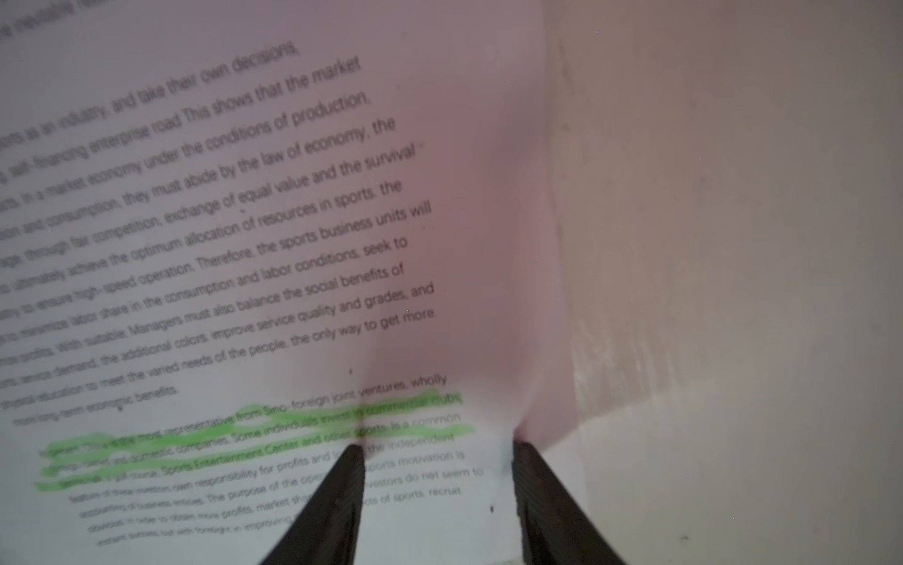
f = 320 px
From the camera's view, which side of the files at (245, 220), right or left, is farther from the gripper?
Left
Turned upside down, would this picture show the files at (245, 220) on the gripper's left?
No
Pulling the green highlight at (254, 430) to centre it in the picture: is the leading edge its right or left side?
Right
